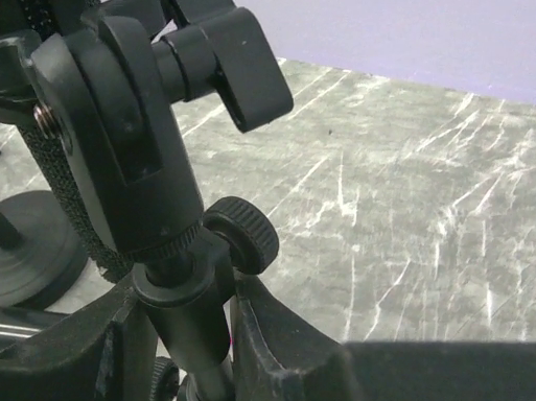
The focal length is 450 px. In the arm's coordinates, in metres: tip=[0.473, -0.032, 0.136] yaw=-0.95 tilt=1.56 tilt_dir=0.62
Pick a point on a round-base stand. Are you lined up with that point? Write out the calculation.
Round-base stand: at (22, 277)
Going straight down, the gripper lands at: (248, 395)
Error right in the image ≈ -0.150 m
Error up in the image ≈ 0.083 m
Image right, in the arm's axes = (cos(yaw), sin(yaw)) = (cos(-0.95), sin(-0.95)) = (0.582, -0.813)
Image up, in the arm's axes = (-sin(yaw), cos(yaw)) = (0.813, 0.582)
Move = error right · image right + error up · image up = -0.150 · (0.582, -0.813) + 0.083 · (0.813, 0.582) = (-0.020, 0.170) m
New position = tip + move = (0.473, -0.032) + (-0.020, 0.170) = (0.453, 0.138) m
Distance to move = √((-0.020)² + 0.170²) = 0.171 m
Lined up (within 0.02 m)? 0.171 ≥ 0.02, so no
